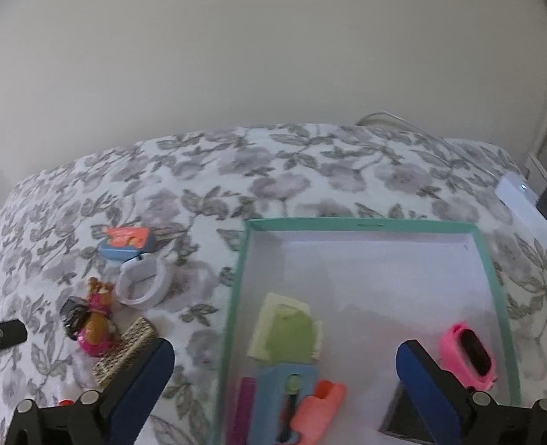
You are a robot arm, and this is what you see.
(1) What's the depth of the teal-rimmed box near (366,224) in this frame?
Solution: 23.9 cm
(2) Estimate the distance from the camera to point (178,271).
Solution: 26.0 cm
(3) Not the pixel distance, the real one: how far is point (129,64) from point (94,300)?
Solution: 42.3 cm
(4) how far past point (433,323) is point (457,71), depth-wise
Solution: 12.9 cm
(5) does point (129,64) sit further than 70 cm away from the lens
Answer yes or no.
Solution: No
(6) Distance from camera to point (326,125): does it exceed 58 cm? Answer yes or no.
Solution: No
(7) So which is further, point (225,189) or point (94,300)?
Solution: Point (225,189)
(8) If you stretched a string from point (178,271) straight to the teal-rimmed box near (366,224), how long would it be?
Solution: 18.9 cm
